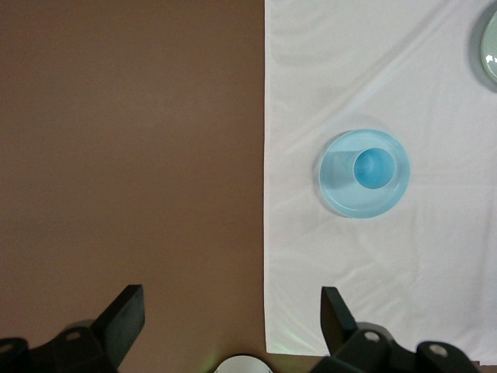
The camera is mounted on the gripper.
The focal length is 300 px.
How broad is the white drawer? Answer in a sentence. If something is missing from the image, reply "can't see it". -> can't see it
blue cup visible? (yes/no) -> yes
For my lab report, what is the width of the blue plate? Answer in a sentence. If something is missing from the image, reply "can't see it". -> The real-world width of the blue plate is close to 0.188 metres.
